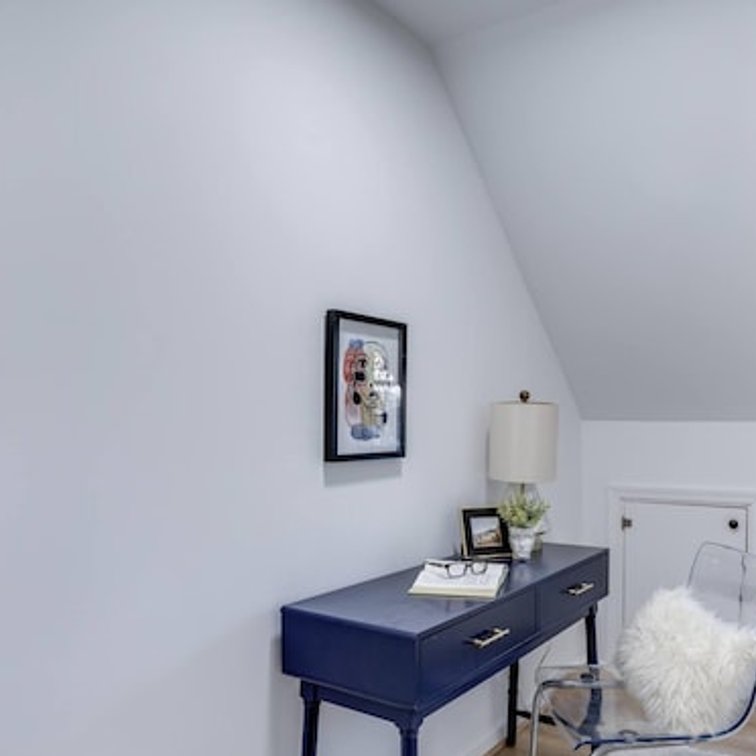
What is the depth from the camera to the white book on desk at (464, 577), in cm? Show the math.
Edge pixels: (414, 578), (505, 581)
Real size across the view ≈ 24.9 cm
Size in pixels = √((505 - 414)² + (581 - 578)²) = 91 px
Focal length ≈ 720 px
Distance from the camera = focal length × real size / size in pixels = 720 × 24.9 / 91 = 197.0 cm
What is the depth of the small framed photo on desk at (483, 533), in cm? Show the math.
Edge pixels: (486, 507), (487, 558)
Real size across the view ≈ 17.7 cm
Size in pixels = √((487 - 486)² + (558 - 507)²) = 51 px
Distance from the camera = focal length × real size / size in pixels = 720 × 17.7 / 51 = 249.9 cm
